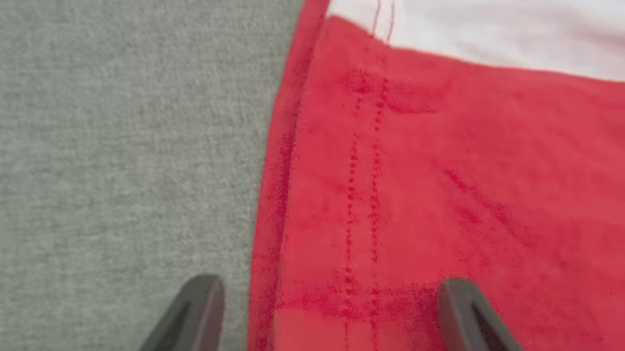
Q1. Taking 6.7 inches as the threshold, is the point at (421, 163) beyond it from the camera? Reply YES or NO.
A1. NO.

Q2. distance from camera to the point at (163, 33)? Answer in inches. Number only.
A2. 6

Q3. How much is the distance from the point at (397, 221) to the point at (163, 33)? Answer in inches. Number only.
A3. 3

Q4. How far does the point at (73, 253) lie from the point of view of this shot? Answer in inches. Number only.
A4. 5

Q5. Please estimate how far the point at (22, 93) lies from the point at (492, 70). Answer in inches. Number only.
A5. 5

